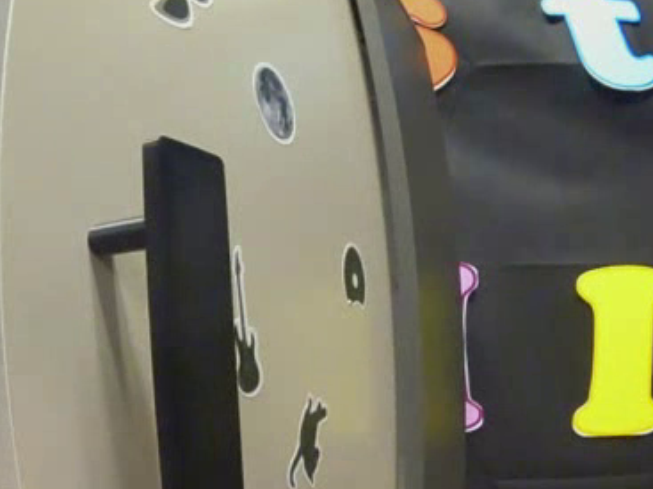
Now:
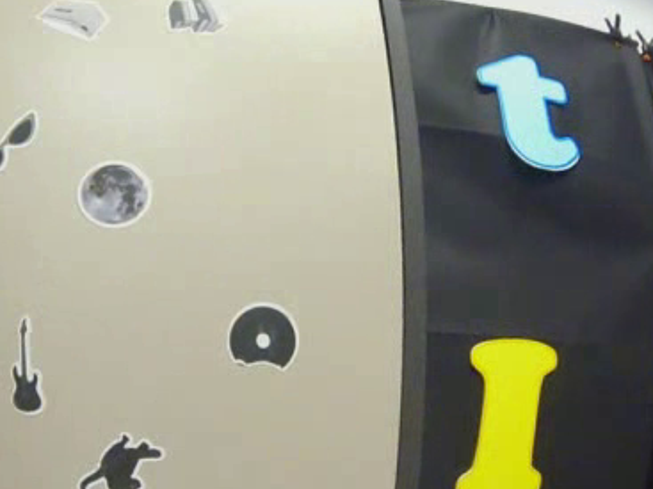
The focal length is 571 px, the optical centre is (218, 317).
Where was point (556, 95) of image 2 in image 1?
[628, 14]
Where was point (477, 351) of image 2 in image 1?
[583, 280]
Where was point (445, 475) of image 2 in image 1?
[555, 411]
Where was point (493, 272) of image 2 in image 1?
[597, 200]
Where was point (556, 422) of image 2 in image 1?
out of view
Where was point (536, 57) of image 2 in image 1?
out of view
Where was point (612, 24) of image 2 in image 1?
out of view
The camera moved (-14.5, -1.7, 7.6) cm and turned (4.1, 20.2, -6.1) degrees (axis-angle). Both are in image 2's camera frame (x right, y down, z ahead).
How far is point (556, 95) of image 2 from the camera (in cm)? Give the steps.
Match in image 1: (628, 14)
Lens distortion: too large to triangulate
Estimated depth ≈ 91.0 cm
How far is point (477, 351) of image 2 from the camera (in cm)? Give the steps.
Match in image 1: (583, 280)
Lens distortion: too large to triangulate
Estimated depth ≈ 89.1 cm
